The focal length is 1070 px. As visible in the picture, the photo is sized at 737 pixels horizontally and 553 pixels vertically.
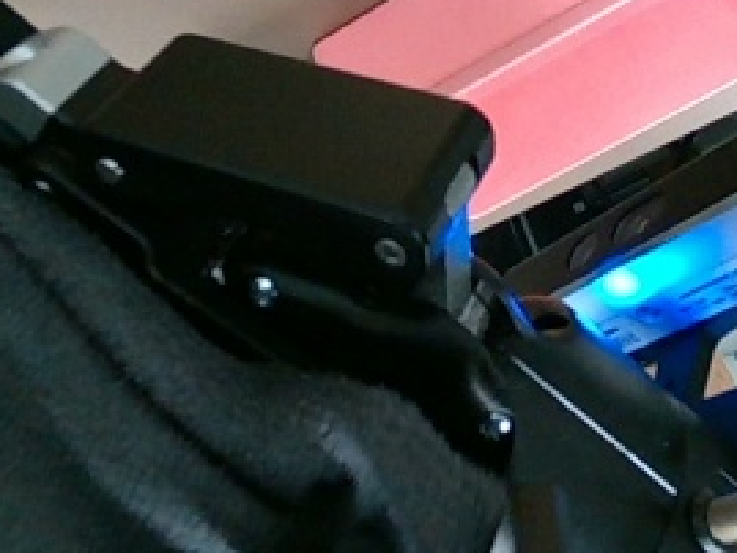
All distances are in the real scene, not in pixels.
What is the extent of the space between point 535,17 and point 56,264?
2.024ft

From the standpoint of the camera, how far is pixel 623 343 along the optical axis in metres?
0.30

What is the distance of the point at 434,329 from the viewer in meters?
0.18

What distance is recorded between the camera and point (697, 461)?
0.22m

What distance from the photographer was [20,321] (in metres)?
0.17

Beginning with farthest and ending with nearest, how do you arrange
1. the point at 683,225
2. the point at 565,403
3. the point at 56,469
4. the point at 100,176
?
the point at 683,225 > the point at 565,403 > the point at 100,176 > the point at 56,469

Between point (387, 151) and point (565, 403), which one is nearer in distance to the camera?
point (387, 151)

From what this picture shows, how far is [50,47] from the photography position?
185 mm

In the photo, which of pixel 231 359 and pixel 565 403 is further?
pixel 565 403

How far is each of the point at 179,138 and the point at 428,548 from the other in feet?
0.25

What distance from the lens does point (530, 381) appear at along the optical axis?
0.683ft

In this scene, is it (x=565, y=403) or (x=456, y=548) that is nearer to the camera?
(x=456, y=548)

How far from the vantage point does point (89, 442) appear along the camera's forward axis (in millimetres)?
164

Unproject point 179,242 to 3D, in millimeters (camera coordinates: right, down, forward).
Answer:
(-31, -6, 186)

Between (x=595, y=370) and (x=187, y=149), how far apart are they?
9.5 cm

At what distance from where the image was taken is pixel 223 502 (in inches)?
6.53

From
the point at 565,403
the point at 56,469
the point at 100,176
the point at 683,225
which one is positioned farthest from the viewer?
the point at 683,225

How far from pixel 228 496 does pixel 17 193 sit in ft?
0.20

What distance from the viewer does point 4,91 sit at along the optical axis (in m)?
0.18

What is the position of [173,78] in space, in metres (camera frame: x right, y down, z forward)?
(-0.033, -0.035, 0.186)

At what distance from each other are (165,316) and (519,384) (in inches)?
2.72

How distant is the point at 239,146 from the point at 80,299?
34 millimetres

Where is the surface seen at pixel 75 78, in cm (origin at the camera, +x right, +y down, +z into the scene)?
(-4.9, -3.4, 18.4)
